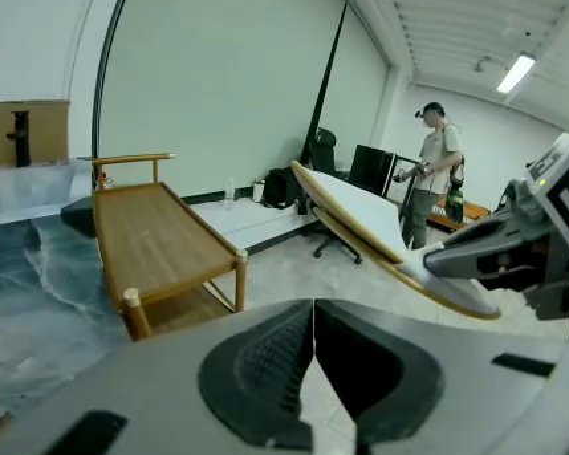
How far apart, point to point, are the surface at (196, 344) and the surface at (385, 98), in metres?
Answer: It's about 3.873 m.
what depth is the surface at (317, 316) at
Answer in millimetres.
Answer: 105 mm from the camera.
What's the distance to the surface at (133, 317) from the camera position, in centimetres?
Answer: Around 31.6 cm.
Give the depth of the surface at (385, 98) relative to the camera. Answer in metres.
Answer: Looks like 2.728 m.
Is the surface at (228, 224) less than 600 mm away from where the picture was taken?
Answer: nope
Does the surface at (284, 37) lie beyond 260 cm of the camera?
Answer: nope
